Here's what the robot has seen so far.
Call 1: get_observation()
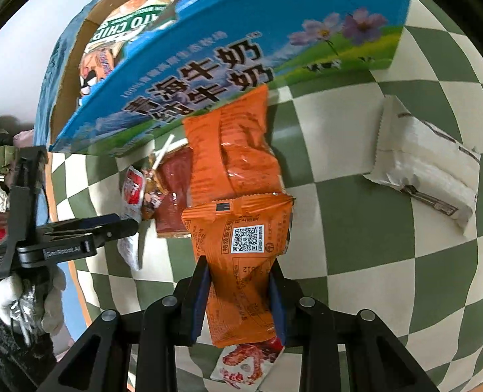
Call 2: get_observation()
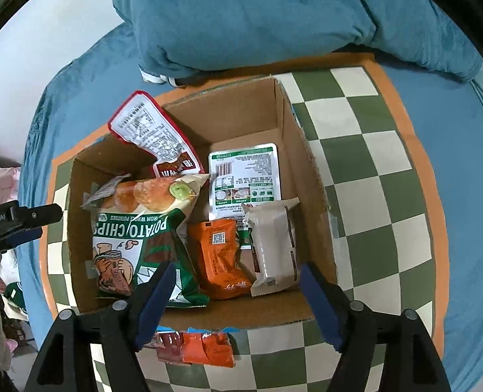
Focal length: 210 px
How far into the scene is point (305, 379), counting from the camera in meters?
0.205 m.
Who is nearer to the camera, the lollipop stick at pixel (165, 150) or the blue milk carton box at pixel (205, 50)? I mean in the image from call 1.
The blue milk carton box.
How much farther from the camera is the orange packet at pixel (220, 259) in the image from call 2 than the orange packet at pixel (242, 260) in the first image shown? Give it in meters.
0.145 m.
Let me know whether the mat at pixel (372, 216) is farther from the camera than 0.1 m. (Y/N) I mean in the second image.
Y.
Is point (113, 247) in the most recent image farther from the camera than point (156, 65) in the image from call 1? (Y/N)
Y.
